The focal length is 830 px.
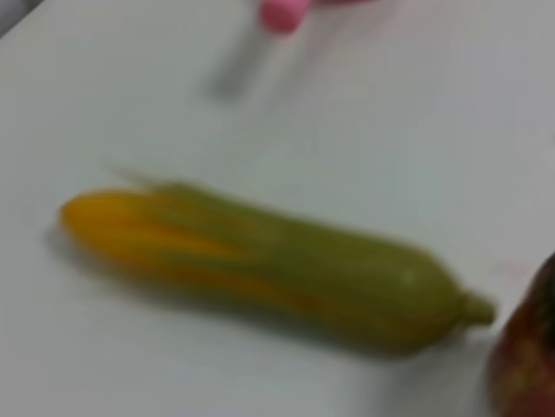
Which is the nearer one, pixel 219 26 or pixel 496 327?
pixel 496 327

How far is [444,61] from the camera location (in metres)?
0.502

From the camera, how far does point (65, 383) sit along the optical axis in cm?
39.5

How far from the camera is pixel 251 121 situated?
48.7cm

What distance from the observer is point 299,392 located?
1.291 ft

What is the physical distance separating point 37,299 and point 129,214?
2.49 inches

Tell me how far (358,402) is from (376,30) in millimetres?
239

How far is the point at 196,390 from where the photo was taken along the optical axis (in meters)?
0.391

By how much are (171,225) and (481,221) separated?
0.162 meters

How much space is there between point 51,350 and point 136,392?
0.163ft

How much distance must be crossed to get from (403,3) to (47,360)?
1.004 ft

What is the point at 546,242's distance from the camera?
433 millimetres

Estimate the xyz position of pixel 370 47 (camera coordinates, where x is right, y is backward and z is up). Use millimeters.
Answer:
(57, -512, 99)

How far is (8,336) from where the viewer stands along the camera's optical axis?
0.415 meters

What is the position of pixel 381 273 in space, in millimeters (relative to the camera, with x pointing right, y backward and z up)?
(48, -387, -30)

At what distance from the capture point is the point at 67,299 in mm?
418

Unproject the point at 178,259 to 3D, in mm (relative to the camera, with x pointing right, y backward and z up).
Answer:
(-49, -412, -25)

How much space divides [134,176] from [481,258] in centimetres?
19.4

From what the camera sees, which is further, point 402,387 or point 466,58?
point 466,58

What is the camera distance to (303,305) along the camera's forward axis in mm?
400
